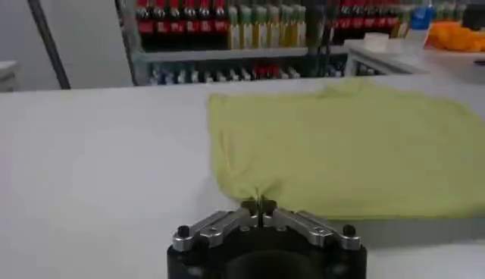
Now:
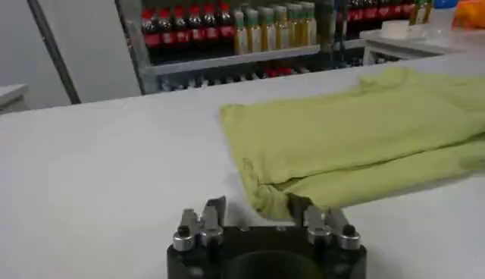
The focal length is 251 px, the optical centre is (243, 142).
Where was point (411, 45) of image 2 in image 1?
[387, 60]
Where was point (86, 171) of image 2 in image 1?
[86, 154]
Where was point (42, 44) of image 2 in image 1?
[29, 17]
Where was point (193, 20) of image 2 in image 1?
[188, 12]
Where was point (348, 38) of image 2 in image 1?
[335, 43]
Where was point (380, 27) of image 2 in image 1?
[362, 38]
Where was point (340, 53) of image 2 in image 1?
[326, 57]
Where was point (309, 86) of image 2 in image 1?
[287, 92]
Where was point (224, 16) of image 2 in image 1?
[219, 10]
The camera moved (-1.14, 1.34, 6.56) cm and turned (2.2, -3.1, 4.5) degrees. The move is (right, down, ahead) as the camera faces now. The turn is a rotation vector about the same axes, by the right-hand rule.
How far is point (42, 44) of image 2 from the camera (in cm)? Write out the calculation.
In image 1: (29, 17)
Lens distortion: small
Without the rotation = (29, 17) rotated by (-2.2, 3.1, -4.5) degrees = (47, 49)
Shift in x = 47 - 42 = 5 px, too small to triangulate
Depth: about 162.3 cm
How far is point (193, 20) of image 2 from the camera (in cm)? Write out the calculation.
In image 1: (188, 12)
Lens distortion: small
Without the rotation = (188, 12) rotated by (-2.2, 3.1, -4.5) degrees = (194, 29)
Shift in y = 29 - 20 = 9 px, too small to triangulate
Depth: about 118.8 cm
